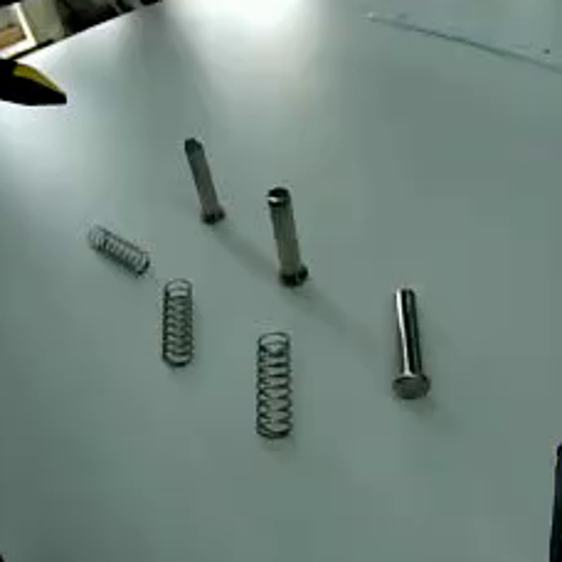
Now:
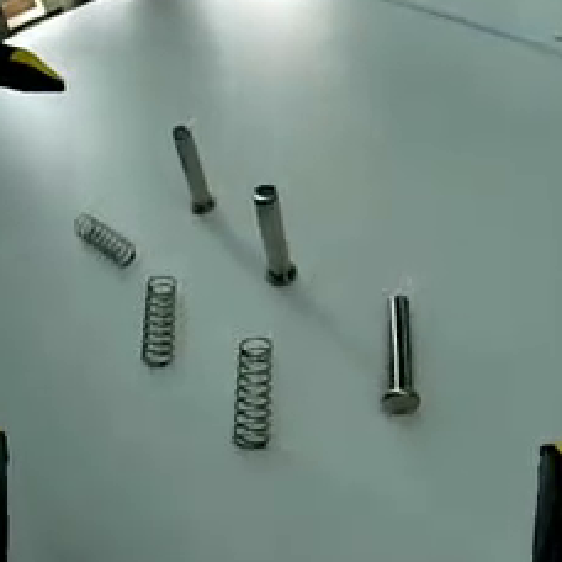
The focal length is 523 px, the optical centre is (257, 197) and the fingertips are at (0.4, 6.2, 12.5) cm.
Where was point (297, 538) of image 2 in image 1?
[319, 523]
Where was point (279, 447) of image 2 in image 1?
[298, 436]
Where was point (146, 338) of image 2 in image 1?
[165, 340]
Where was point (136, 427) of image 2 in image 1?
[157, 423]
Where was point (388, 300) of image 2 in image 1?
[394, 294]
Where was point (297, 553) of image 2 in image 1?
[320, 537]
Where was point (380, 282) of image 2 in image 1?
[389, 281]
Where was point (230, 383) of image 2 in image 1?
[250, 376]
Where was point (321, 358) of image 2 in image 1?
[334, 353]
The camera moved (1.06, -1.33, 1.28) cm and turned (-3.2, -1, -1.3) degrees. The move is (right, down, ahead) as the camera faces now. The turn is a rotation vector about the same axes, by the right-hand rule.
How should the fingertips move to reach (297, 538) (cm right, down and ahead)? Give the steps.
Same point in image 1: (319, 523)
Lens distortion: too large to triangulate
Estimated depth ≈ 17.3 cm
Right of the camera ≈ 1.5 cm
Down from the camera ≈ 13.3 cm
Offset = (right, down, depth) - fingertips = (1.5, 13.3, 17.3) - (0.4, 6.2, 12.5) = (1.1, 7.1, 4.8) cm
Between the fingers? no
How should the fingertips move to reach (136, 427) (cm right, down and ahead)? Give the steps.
Same point in image 1: (157, 423)
Lens distortion: significant, but it mostly cancels in the depth
Corrected for the turn = (157, 423) rotated by (3.2, 1, 1.3) degrees = (164, 386)
Parallax in y = 386 - 427 = -41 px
Pixels from centre = 386 - 197 = 189 px
Depth = (focal length × move down - pixels from centre × move ahead) / parallax = (523 × (-1.33) - 189 × 1.28) / (-41) = (-695.59 - 241.92) / (-41) = -937.51 / (-41) = 22.9 cm
Right of the camera ≈ -5.8 cm
Down from the camera ≈ 11.0 cm
Offset = (right, down, depth) - fingertips = (-5.8, 11.0, 22.9) - (0.4, 6.2, 12.5) = (-6.2, 4.8, 10.4) cm
Between the fingers? no
